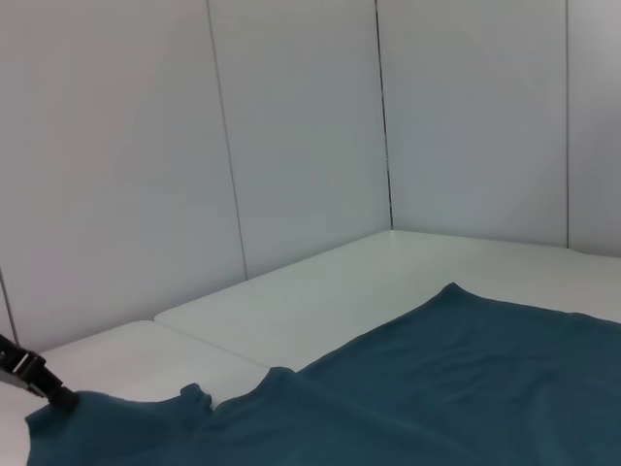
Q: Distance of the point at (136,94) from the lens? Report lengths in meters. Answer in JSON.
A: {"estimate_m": 0.897}
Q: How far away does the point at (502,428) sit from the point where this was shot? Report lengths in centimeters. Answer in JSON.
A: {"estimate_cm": 51.7}
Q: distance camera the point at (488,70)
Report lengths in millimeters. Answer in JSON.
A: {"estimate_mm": 1057}
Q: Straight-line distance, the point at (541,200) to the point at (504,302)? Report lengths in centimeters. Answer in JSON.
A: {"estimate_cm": 31.3}
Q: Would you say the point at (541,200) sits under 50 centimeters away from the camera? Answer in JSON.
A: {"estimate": false}
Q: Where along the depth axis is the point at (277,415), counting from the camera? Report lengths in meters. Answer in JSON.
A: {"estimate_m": 0.571}
